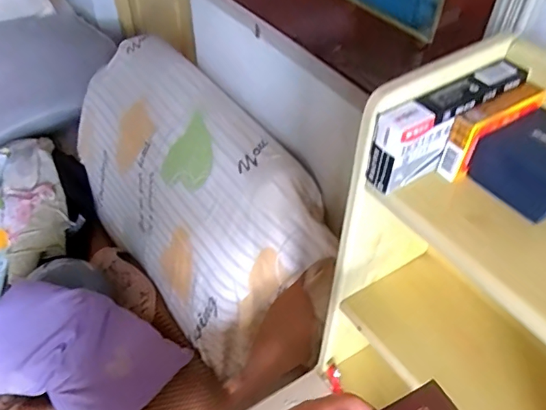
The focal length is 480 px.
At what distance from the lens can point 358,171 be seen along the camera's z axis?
0.455 m

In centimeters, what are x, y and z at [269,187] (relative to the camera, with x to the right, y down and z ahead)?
(-1.2, -3.2, 93.5)

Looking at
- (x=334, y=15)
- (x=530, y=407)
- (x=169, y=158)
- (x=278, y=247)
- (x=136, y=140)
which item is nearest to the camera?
(x=530, y=407)

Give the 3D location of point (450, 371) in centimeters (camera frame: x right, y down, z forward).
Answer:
(21.0, 20.1, 57.9)

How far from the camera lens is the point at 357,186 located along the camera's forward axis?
1.538ft

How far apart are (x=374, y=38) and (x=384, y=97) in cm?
145.5

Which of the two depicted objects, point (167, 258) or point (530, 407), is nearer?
point (530, 407)

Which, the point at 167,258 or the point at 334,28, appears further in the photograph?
the point at 334,28

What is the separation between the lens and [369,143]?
0.427m

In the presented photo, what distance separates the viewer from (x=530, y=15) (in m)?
0.497

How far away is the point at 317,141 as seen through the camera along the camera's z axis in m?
0.937

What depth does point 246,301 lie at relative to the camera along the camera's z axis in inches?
38.17

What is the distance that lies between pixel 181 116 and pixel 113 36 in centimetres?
119.3

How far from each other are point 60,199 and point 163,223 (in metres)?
0.439

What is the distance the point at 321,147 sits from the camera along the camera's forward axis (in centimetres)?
93.7

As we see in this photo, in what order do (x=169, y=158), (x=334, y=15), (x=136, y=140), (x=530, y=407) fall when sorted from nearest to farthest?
1. (x=530, y=407)
2. (x=169, y=158)
3. (x=136, y=140)
4. (x=334, y=15)

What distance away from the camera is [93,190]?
1.391 m

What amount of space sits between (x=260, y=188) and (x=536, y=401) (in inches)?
22.24

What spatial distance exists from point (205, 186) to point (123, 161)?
1.416 feet

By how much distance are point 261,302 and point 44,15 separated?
5.409 ft

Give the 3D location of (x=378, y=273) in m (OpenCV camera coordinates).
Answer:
(0.130, 0.088, 0.615)

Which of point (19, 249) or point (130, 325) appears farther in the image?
point (19, 249)

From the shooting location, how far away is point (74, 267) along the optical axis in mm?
1167
